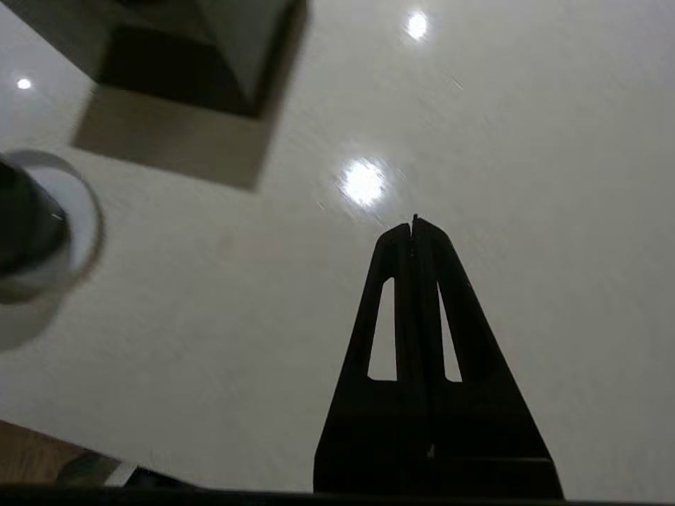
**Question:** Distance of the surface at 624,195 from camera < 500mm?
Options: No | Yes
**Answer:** Yes

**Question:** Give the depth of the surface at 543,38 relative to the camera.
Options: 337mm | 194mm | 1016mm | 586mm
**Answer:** 337mm

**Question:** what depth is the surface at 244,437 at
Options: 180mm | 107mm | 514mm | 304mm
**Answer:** 304mm

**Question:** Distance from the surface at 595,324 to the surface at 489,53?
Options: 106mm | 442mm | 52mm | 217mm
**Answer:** 217mm

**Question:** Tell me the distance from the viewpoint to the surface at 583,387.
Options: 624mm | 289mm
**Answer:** 289mm

